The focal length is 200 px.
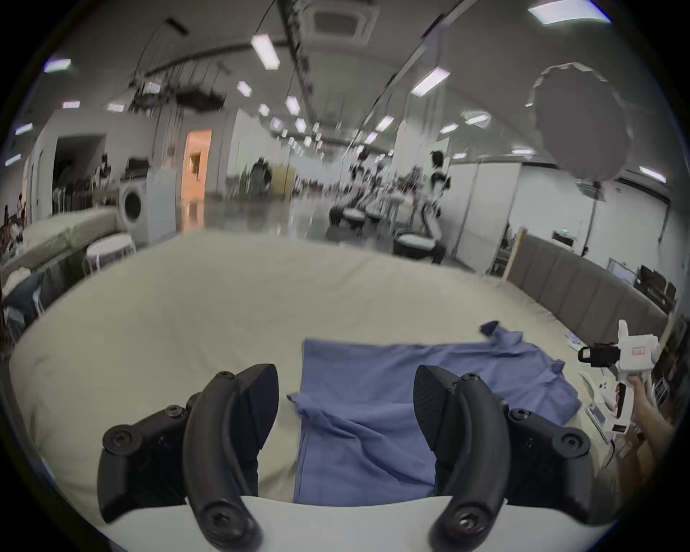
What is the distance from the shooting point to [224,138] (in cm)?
495.2

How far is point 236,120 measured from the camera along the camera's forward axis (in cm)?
478.1

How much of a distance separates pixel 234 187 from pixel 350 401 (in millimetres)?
7517

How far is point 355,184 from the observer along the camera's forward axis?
362.6 cm

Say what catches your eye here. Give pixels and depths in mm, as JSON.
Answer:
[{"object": "shirt", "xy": [373, 403], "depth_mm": 254}]

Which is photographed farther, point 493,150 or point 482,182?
point 493,150

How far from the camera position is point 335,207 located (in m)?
3.882

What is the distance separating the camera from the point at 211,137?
15.870 ft

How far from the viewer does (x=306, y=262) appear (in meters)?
0.715

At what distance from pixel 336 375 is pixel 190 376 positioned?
0.227 m

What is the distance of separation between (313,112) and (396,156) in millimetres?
3858

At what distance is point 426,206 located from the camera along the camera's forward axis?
2.466 meters

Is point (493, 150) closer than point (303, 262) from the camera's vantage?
No

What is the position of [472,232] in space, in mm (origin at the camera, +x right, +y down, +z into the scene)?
(2119, -743, 2935)

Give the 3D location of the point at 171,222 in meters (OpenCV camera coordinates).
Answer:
(-2.238, -0.702, 1.938)

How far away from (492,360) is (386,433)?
1.086ft

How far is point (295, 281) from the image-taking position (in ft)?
1.869

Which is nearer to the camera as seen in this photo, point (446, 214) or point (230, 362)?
point (230, 362)
